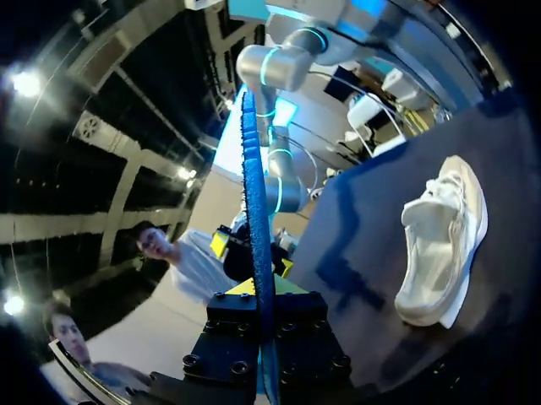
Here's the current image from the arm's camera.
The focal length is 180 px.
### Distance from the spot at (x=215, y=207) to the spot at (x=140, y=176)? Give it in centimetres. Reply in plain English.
As the crow flies, the spot at (x=140, y=176) to the spot at (x=215, y=207) is 270.7 cm.

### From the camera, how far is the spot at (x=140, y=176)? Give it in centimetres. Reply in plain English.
The depth of the spot at (x=140, y=176) is 345.9 cm.

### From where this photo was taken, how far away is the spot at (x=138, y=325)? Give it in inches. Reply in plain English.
Looking through the camera, the spot at (x=138, y=325) is about 49.9 in away.

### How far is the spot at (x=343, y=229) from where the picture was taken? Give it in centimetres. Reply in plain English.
Relative to the camera, the spot at (x=343, y=229) sits at a depth of 61.2 cm.

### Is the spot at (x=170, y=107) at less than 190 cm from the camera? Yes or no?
no

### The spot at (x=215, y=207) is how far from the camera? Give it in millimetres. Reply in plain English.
The distance from the camera to the spot at (x=215, y=207) is 2370 mm.

